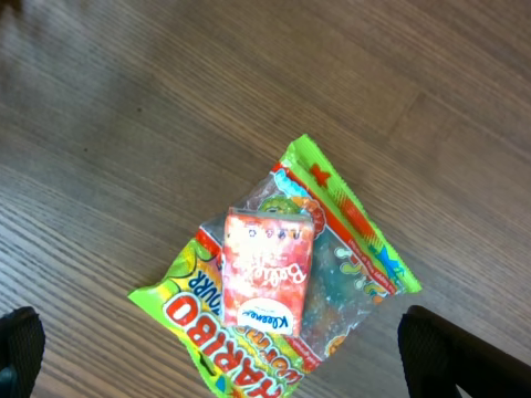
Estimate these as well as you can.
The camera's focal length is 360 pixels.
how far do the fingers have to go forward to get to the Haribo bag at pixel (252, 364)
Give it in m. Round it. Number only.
0.10
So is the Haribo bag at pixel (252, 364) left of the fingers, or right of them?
right
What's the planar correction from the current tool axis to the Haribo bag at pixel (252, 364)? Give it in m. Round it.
right: 0.02; down: 0.14
